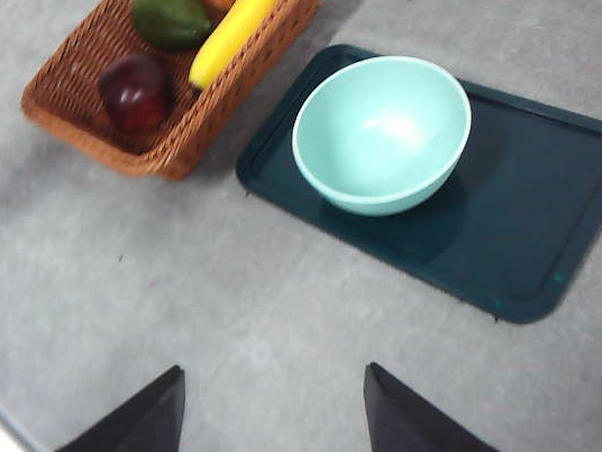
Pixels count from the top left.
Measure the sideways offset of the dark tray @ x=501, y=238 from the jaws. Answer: Right 0.157m.
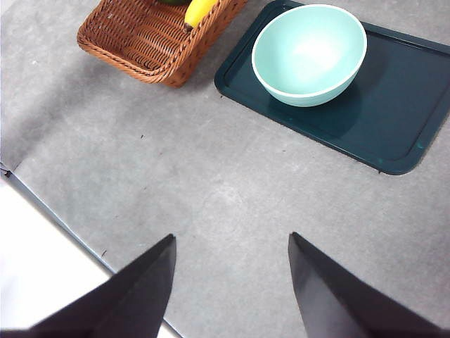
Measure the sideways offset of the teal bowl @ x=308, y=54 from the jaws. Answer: Right 0.096m.
